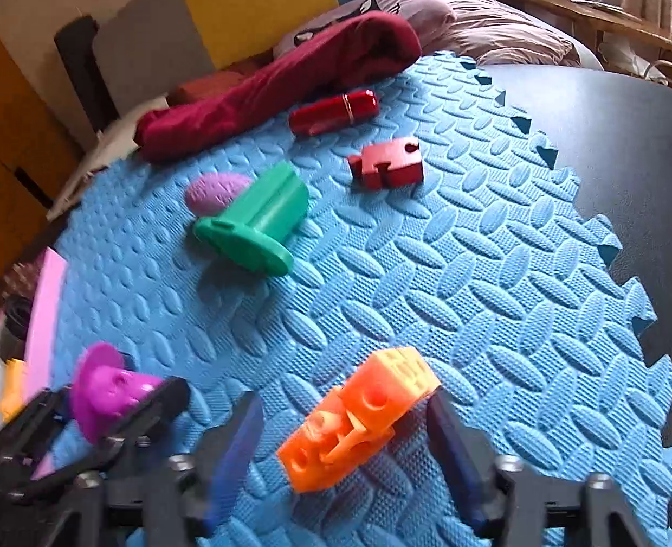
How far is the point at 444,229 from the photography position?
0.175 m

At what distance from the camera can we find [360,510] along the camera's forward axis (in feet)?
0.352

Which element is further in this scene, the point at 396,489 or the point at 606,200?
the point at 606,200

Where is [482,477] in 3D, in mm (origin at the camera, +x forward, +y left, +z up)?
(64, -36, -49)

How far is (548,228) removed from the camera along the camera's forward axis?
0.159 metres

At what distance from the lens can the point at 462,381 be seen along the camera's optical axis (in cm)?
12.7

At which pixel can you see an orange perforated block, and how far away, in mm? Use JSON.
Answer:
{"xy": [351, 423], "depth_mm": 99}

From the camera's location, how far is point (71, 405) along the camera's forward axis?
0.121m

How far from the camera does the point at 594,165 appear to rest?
0.178 metres

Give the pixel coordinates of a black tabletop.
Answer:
[649, 146]

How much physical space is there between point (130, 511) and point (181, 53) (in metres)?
1.050

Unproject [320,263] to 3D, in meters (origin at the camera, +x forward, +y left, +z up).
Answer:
(0.184, 0.009, 0.006)

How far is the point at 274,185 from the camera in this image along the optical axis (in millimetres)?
181

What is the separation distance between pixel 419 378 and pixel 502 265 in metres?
0.085

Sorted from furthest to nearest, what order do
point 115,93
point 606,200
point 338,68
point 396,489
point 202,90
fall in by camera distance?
point 115,93 → point 202,90 → point 338,68 → point 606,200 → point 396,489

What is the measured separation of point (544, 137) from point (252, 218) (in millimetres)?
220

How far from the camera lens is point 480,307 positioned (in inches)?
5.69

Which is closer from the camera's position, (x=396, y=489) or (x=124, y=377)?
(x=396, y=489)

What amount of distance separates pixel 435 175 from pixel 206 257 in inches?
6.31
